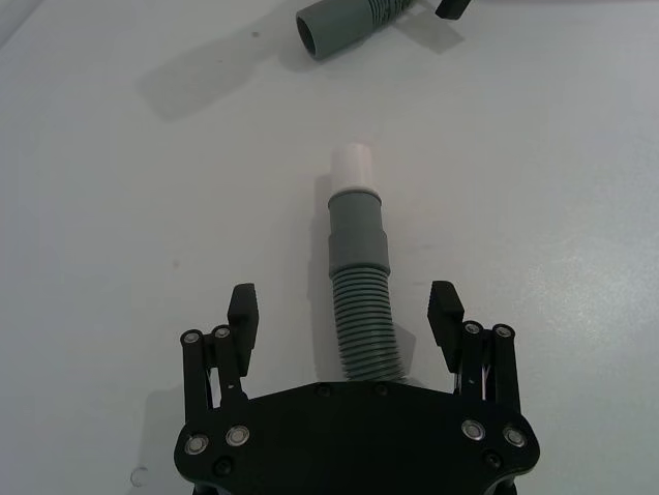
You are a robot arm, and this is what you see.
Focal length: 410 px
<question>Locate a pipe with one point.</question>
<answer>359,239</answer>
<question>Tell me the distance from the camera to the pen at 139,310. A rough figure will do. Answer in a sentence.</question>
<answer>This image doesn't seem to have a pen in it.</answer>
<question>What is the depth value of point 454,347? A rough figure will do. Answer in a sentence.</question>
<answer>I'd say 6 inches.</answer>
<question>I'm checking: point 485,269 further than 10 inches from the camera? True or false?</question>
<answer>false</answer>
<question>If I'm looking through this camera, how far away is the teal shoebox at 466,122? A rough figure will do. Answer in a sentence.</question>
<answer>No teal shoebox in view, so I can't say.</answer>
